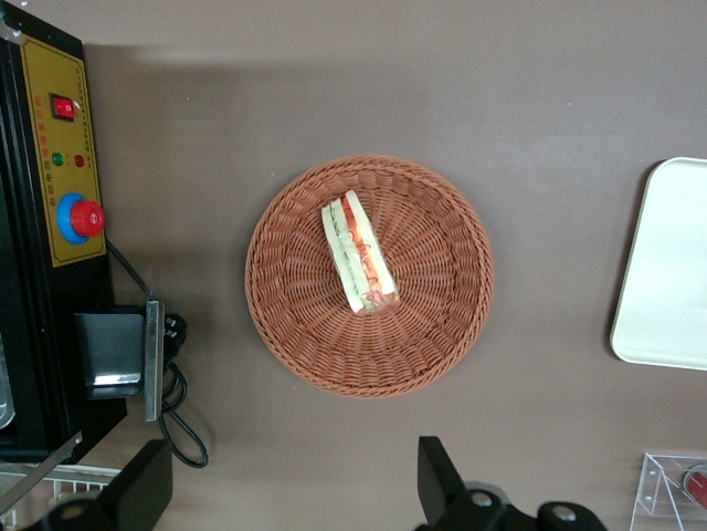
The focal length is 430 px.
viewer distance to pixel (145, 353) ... 48.1 cm.
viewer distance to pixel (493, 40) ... 50.6 cm.
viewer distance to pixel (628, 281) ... 55.4 cm.
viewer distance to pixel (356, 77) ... 51.6 cm.
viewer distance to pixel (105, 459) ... 62.2 cm.
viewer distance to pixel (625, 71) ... 51.0 cm.
